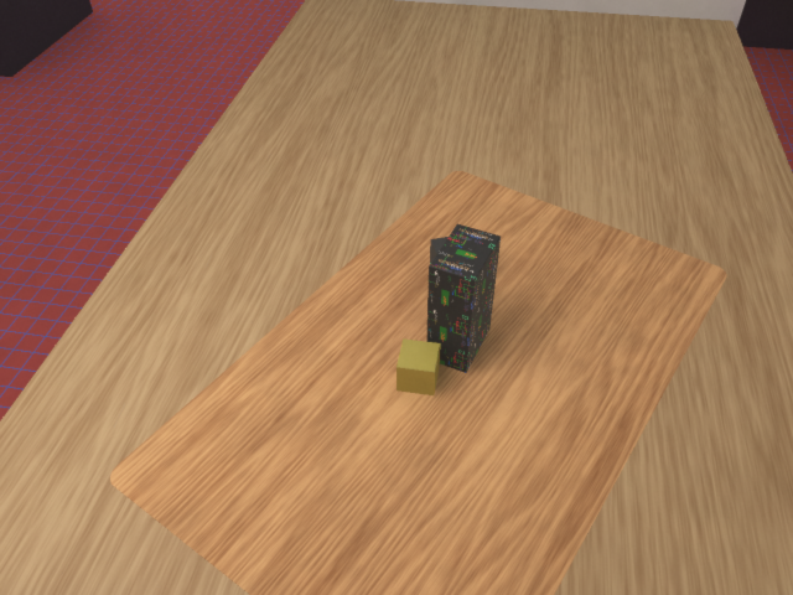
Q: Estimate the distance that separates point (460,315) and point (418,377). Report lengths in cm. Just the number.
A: 7.9
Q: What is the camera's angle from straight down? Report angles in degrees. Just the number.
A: 46
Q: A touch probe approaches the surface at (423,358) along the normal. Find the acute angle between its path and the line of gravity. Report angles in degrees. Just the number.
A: 0
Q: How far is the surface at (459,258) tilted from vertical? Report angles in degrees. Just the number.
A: 90
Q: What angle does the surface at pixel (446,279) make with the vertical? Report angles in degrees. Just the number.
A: 0
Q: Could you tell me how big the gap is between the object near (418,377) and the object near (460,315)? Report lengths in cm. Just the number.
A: 0.4
